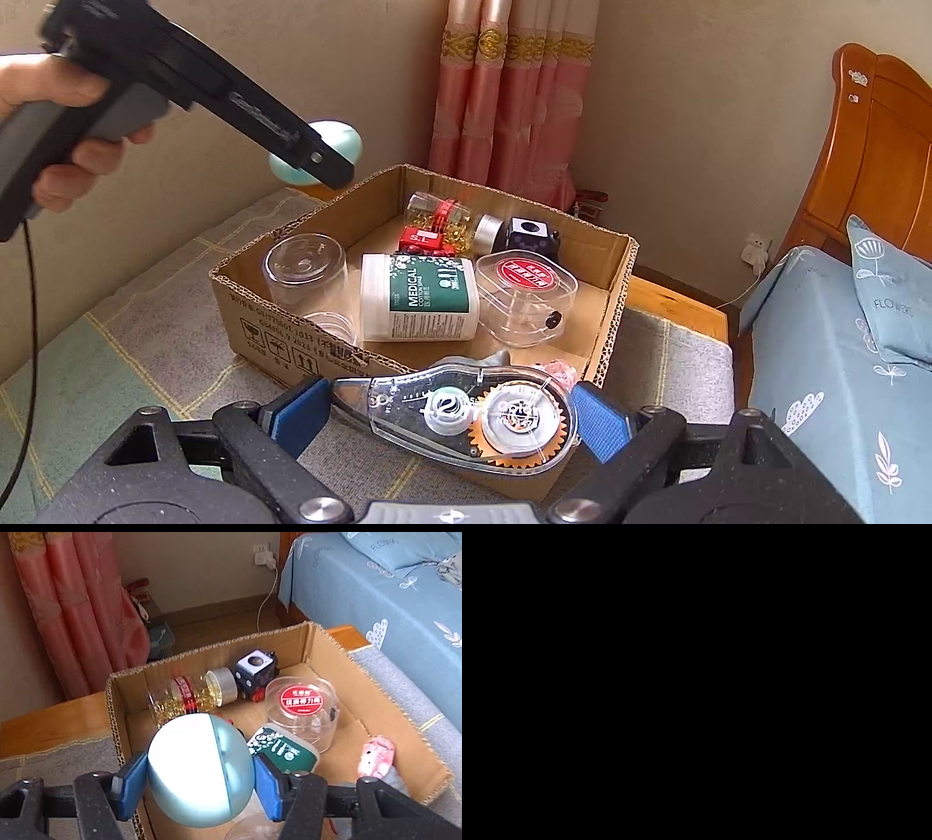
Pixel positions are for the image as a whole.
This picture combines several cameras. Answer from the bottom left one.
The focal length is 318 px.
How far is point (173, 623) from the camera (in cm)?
142.5
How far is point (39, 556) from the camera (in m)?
0.468
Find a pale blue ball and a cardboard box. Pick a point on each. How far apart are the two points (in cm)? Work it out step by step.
Pale blue ball: pixel (200, 771), depth ≈ 13.1 cm
Cardboard box: pixel (315, 643), depth ≈ 36.9 cm
Offset across the image ≈ 16.5 cm
Depth offset = 36.9 - 13.1 = 23.8 cm
Straight-line distance = √(offset across the image² + depth offset²) = √(16.5² + 23.8²) = 29.0 cm
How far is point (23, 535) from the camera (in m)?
0.427
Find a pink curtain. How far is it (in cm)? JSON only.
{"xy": [65, 568], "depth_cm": 50.7}
